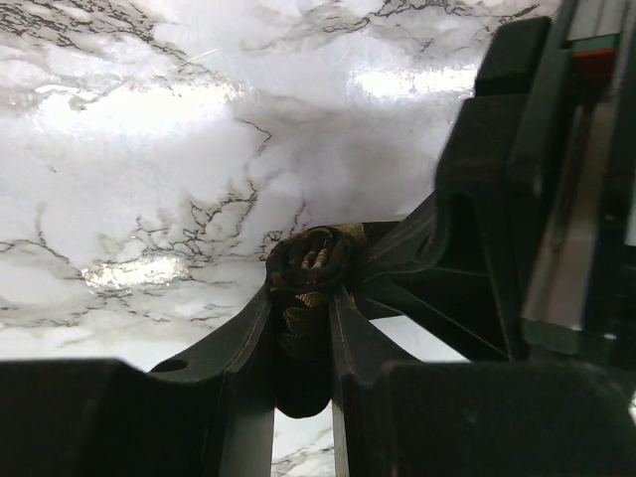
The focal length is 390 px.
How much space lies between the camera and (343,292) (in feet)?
0.42

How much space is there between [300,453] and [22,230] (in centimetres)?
18.7

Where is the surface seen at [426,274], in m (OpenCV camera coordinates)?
(0.035, 0.010, 0.128)

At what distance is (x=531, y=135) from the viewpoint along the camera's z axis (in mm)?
60

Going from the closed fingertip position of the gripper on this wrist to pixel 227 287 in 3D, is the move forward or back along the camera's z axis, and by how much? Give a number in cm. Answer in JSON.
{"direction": "forward", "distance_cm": 4.3}

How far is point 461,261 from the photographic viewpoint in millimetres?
92

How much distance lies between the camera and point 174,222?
0.18 meters

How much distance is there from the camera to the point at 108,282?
18.0 centimetres

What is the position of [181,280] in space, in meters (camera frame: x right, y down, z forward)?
(-0.067, 0.018, 0.187)

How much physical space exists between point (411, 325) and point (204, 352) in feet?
0.52

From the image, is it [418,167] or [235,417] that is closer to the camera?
[235,417]

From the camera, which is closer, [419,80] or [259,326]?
[259,326]

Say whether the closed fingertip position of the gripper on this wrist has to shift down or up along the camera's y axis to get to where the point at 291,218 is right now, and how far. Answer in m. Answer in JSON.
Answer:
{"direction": "up", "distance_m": 0.031}

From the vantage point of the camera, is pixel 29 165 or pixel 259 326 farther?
pixel 29 165

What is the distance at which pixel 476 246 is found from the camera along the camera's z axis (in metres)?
0.09

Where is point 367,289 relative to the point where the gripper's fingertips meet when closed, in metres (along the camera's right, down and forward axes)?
(0.026, 0.001, 0.014)

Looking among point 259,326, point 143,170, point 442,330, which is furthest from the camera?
point 143,170

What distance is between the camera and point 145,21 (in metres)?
0.15

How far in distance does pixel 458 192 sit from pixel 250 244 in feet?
0.45

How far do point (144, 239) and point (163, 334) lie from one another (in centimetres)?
4.9

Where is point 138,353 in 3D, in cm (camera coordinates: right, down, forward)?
(-9.1, 5.5, 19.3)

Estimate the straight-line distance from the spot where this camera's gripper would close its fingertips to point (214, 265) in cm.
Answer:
6.0

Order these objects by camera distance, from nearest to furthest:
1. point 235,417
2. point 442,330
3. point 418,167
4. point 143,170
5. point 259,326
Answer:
1. point 235,417
2. point 259,326
3. point 442,330
4. point 143,170
5. point 418,167

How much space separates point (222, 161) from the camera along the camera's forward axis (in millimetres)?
175

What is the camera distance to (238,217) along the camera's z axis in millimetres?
184

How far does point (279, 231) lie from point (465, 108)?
12.8 centimetres
